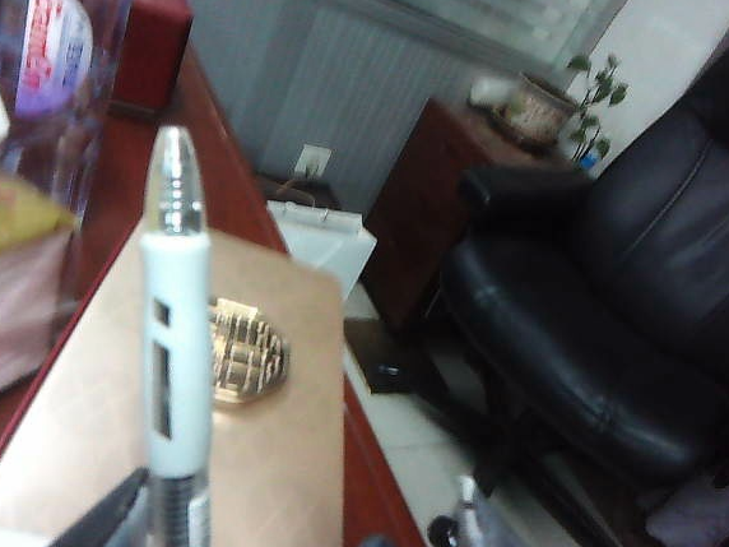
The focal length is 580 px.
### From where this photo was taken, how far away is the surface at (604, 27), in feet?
5.2 feet

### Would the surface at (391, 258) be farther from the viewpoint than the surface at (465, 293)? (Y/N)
Y

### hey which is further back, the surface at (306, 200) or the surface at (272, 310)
The surface at (306, 200)

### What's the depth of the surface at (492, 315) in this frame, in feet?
3.4 feet

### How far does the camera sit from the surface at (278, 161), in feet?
4.9 feet

